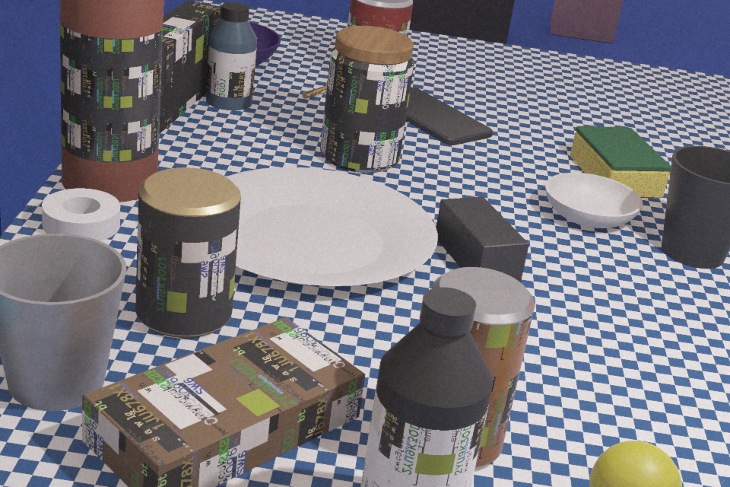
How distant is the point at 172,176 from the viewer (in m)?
0.817

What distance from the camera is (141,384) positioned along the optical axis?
0.710 meters

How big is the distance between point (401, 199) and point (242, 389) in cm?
36.7

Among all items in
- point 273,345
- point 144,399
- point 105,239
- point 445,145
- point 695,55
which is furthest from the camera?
point 695,55

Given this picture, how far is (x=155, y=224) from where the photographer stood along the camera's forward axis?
78.5cm

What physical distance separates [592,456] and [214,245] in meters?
0.305

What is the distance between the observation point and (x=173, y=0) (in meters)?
3.962

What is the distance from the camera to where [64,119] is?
0.985 metres

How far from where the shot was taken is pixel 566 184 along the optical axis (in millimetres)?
1123

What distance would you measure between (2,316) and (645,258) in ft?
1.963

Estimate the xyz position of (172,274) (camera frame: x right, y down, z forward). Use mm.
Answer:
(-139, 22, 798)

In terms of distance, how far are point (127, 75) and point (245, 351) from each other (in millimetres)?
318

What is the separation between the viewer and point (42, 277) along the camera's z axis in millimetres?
762

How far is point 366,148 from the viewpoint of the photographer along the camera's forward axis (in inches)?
43.62

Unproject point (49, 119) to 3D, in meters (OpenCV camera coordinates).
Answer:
(-0.836, -0.329, 2.923)

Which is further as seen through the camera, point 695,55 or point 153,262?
point 695,55

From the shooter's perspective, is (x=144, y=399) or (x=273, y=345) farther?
(x=273, y=345)
